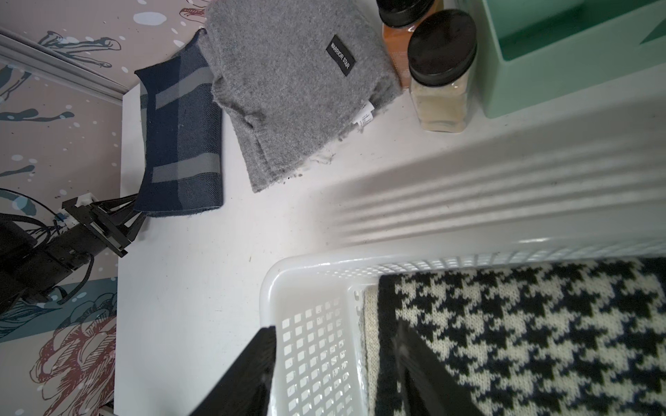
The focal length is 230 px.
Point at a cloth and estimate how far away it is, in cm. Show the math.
Pixel: (181, 116)
Edge pixels: (177, 53), (178, 214)
Size in the image = √((178 - 177)² + (214 - 53)²) = 161 px
Physical size ≈ 29.3 cm
Distance = focal length · physical size / size in the image = 230 · 29.3 / 161 = 41.9 cm
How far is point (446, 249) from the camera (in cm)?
14.7
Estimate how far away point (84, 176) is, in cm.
55.6
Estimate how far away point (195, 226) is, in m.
0.423
